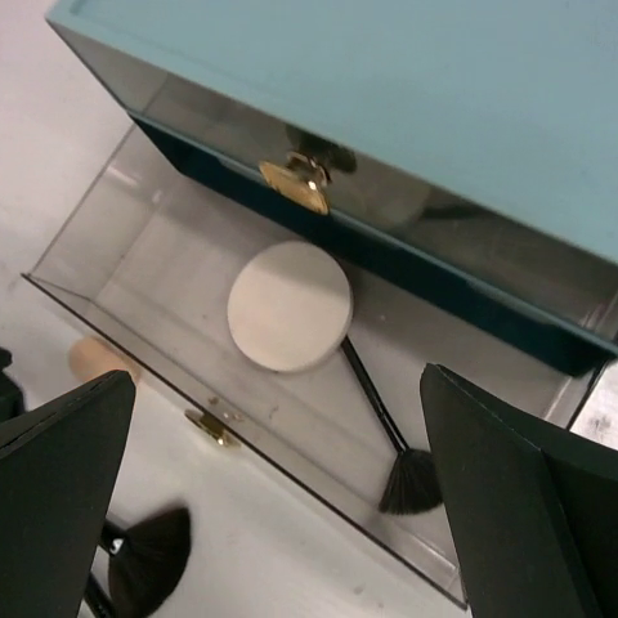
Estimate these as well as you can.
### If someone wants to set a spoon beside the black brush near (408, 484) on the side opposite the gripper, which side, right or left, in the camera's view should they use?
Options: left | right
right

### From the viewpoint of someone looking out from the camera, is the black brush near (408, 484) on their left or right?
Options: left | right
right

